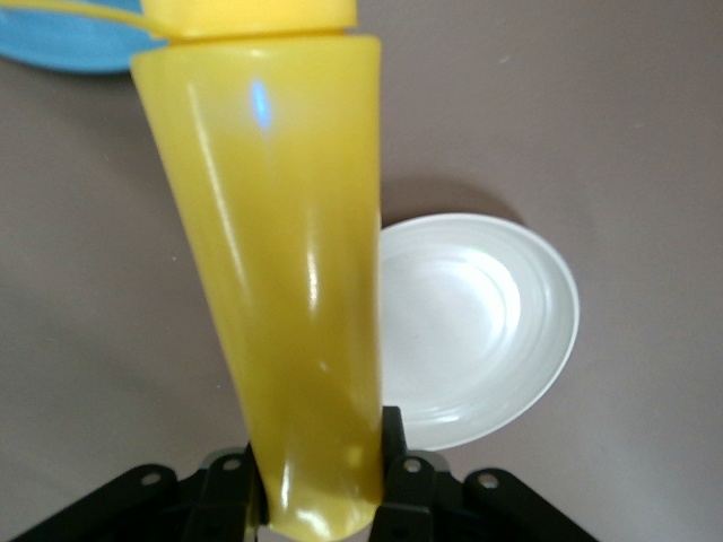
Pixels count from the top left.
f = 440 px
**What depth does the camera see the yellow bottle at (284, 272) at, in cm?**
Approx. 7.9 centimetres

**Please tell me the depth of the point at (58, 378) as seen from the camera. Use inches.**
Approx. 11.6 inches

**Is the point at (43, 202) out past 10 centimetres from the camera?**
Yes

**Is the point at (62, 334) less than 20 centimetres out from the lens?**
No

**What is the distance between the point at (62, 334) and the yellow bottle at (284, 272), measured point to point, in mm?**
Approx. 270 millimetres

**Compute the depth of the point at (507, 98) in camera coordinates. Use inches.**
Approx. 9.7 inches

